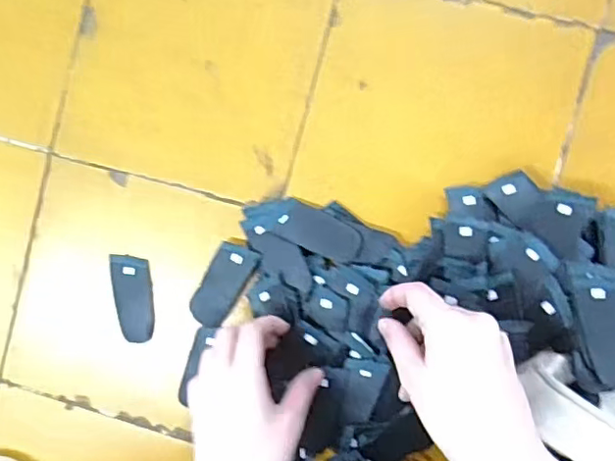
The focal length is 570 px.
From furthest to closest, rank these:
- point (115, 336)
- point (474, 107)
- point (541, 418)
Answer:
point (115, 336) > point (474, 107) > point (541, 418)

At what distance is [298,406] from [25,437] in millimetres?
258

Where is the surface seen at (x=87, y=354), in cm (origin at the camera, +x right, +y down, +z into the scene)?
(-18.5, 10.5, 48.8)

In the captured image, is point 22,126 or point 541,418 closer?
point 541,418

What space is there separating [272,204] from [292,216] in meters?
0.021

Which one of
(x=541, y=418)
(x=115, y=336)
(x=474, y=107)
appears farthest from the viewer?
(x=115, y=336)

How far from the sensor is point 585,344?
391 mm

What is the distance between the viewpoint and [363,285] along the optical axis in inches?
17.43

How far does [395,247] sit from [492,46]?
6.70 inches

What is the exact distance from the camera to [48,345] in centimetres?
49.2

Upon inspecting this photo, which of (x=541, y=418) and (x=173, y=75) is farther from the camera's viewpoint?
(x=173, y=75)

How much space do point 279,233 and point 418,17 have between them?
19.9 centimetres

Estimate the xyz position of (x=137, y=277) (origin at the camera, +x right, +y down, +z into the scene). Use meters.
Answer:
(-0.140, 0.038, 0.477)

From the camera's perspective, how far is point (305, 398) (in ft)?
1.363

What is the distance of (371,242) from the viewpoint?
1.470ft

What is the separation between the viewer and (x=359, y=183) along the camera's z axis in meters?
0.454

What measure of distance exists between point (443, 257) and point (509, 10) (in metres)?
0.199

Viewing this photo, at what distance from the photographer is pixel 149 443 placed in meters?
0.479

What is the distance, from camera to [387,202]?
1.481ft

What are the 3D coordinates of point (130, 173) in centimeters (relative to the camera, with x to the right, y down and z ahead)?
(-14.5, -4.7, 47.4)

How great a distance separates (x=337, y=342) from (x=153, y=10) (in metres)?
0.304

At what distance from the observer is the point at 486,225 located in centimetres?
40.8
